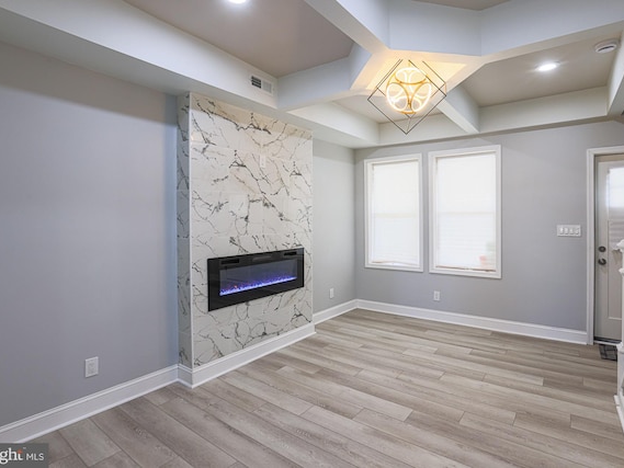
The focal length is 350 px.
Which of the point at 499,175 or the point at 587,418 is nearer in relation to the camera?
the point at 587,418

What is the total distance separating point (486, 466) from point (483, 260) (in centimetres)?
299

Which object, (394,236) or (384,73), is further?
(394,236)

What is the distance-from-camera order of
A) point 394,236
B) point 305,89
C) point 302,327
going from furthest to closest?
point 394,236, point 302,327, point 305,89

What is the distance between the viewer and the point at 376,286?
5348mm

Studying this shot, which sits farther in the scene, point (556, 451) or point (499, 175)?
point (499, 175)

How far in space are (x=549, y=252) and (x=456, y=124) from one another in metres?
1.87

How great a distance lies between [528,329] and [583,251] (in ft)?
3.62

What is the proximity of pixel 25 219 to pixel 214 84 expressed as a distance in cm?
162

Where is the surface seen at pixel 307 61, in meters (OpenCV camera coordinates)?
(-0.03, -1.47, 3.00)

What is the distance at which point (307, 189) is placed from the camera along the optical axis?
4289 millimetres

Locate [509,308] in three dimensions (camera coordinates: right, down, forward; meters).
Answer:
(2.46, 0.93, 4.29)

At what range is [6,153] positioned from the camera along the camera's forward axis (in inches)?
88.1

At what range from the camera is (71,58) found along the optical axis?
2.42m

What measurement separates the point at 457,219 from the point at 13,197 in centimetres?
454

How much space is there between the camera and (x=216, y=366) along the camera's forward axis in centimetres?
322

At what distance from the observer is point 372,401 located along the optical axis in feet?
8.94

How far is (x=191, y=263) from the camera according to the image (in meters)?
3.03

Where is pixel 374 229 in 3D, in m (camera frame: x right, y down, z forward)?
(0.98, -0.07, 5.45)

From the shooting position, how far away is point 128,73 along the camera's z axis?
104 inches

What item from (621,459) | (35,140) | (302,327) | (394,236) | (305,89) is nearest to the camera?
(621,459)

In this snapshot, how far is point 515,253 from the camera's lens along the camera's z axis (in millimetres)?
4242

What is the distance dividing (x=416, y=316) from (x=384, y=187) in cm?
195
